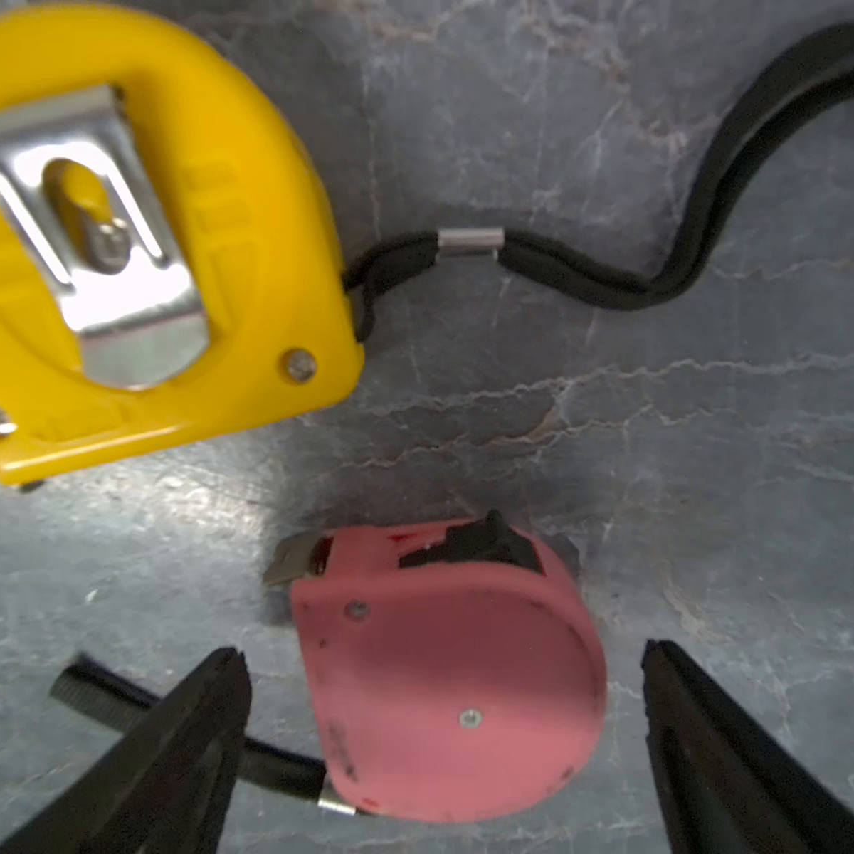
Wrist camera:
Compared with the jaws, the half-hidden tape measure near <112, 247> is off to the left.
